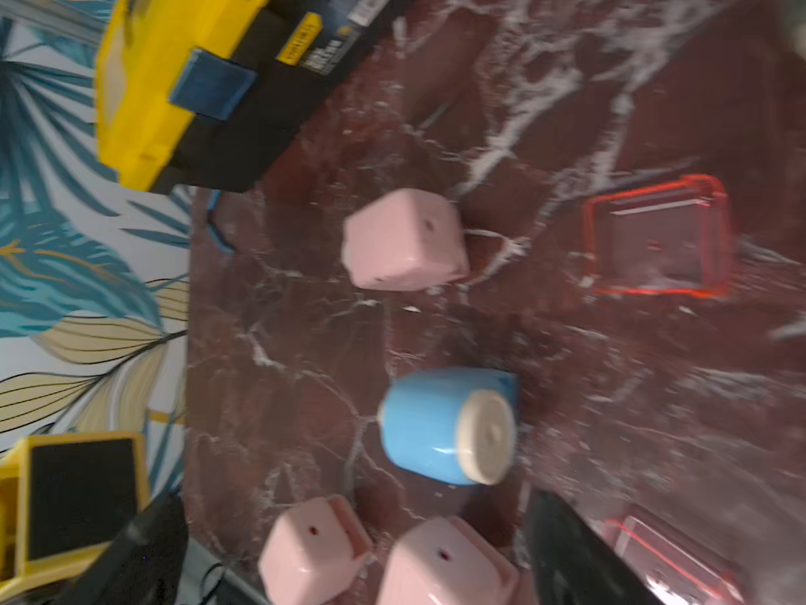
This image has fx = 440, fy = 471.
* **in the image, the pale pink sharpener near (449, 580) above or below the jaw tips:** below
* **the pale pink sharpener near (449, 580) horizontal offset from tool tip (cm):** right: 5.4
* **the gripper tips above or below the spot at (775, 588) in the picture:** above
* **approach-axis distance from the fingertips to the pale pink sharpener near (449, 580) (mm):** 89
